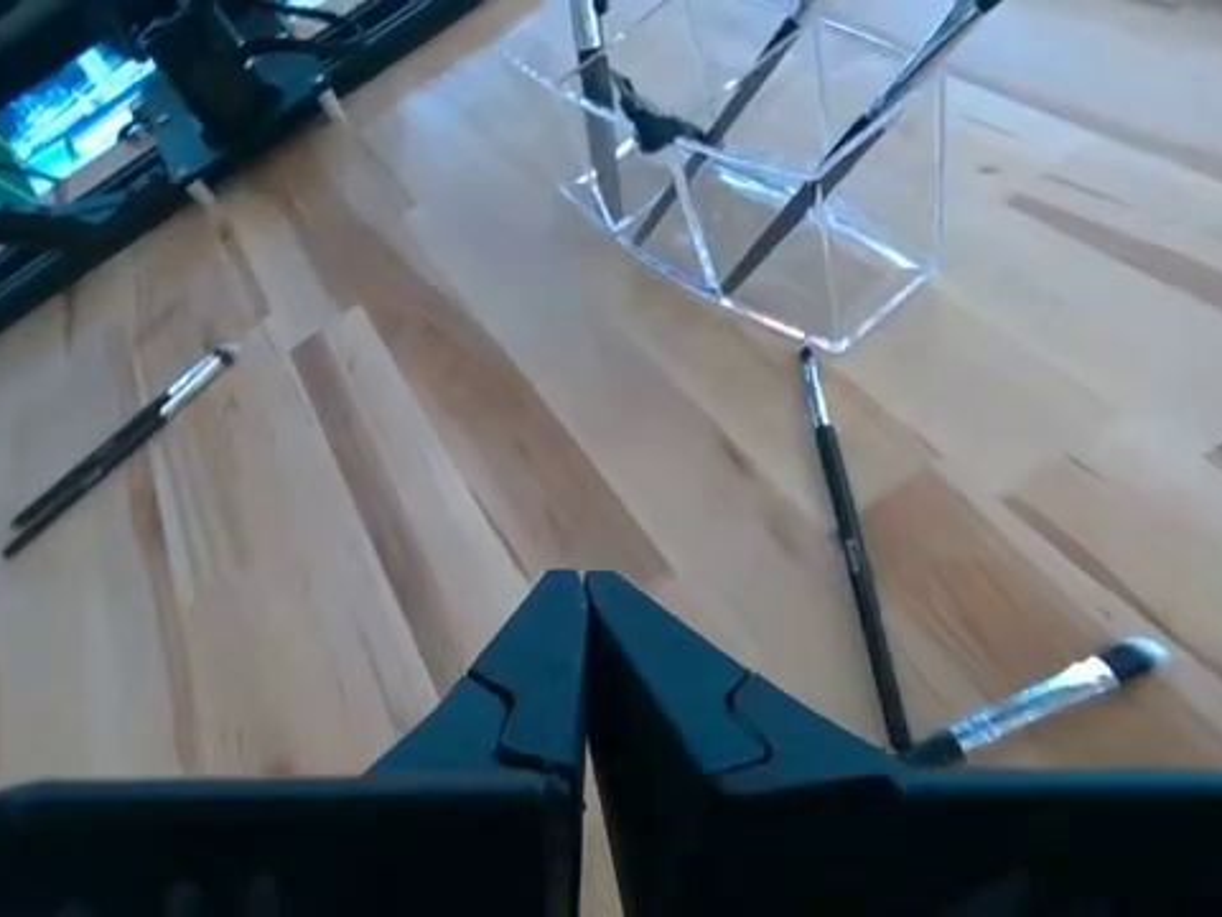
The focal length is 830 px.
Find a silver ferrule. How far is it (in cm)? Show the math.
Position in the image: (1085, 678)
Edges: (954, 737), (1111, 669)
Span in pixels = √((1111 − 954)² + (737 − 669)²) = 171 px
Physical span ≈ 4.0 cm
Distance = focal length × physical span ÷ span in pixels = 830 × 4.0 ÷ 171 = 19.4 cm
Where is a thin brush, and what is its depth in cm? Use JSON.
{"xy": [1136, 658], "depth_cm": 19.9}
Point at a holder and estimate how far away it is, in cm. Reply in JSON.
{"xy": [688, 182], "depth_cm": 36.6}
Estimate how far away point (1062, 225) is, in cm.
28.2
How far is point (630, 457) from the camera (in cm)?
29.6
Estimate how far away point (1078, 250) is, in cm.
27.4
